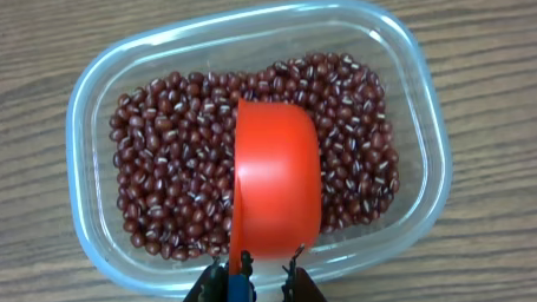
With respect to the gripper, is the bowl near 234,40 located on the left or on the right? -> left
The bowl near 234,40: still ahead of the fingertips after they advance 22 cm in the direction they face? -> no
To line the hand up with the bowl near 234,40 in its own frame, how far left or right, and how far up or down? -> left: 1.4 cm, up: 4.2 cm
